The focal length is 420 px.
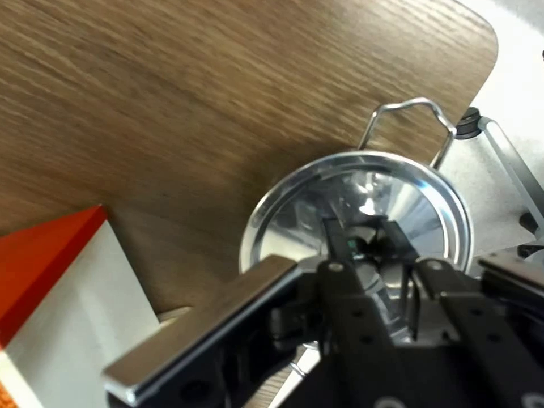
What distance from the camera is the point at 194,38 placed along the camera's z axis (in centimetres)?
17.6

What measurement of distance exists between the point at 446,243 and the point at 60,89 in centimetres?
18.7

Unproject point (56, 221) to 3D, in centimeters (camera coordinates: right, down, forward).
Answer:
(-10.0, 0.8, 20.1)

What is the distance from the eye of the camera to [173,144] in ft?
0.63

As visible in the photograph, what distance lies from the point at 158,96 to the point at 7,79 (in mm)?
60

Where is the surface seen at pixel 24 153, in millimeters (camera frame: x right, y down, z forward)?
(-109, -23, 192)

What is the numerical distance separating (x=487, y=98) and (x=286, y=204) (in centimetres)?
92.2

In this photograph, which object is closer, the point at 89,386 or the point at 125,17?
the point at 89,386

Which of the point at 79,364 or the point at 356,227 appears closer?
the point at 79,364

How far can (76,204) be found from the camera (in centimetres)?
20.3

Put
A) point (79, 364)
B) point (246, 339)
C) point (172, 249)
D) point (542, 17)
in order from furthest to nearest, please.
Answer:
point (542, 17)
point (172, 249)
point (79, 364)
point (246, 339)

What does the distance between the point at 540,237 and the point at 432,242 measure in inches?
38.85

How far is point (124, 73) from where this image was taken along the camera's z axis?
0.18 meters

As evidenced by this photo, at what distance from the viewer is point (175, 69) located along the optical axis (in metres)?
0.18

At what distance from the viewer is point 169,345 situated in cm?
9.5

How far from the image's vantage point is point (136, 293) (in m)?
0.20

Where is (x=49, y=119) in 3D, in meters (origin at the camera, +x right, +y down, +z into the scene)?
(-0.096, -0.036, 0.186)

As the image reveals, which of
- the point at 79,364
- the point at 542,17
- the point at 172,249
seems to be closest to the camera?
the point at 79,364

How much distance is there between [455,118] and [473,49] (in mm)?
31

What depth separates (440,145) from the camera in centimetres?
19.9

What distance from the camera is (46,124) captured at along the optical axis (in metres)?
0.19

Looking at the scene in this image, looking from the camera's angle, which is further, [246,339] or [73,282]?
[73,282]

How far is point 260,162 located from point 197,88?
1.72 inches
